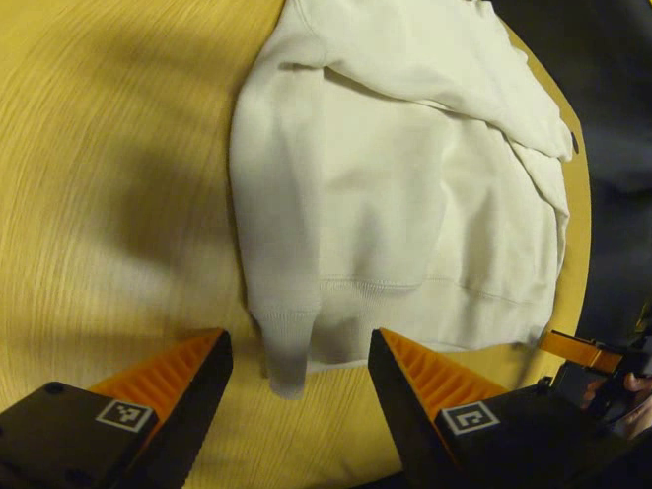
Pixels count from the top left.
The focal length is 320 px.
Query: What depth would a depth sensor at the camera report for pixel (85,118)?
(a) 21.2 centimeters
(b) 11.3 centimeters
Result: (b) 11.3 centimeters
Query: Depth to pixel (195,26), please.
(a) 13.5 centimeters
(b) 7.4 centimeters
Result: (a) 13.5 centimeters
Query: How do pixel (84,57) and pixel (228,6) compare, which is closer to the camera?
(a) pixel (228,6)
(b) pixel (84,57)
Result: (b) pixel (84,57)
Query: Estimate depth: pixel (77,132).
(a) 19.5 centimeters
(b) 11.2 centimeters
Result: (b) 11.2 centimeters
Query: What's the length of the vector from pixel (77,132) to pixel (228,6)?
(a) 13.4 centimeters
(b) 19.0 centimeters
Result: (a) 13.4 centimeters
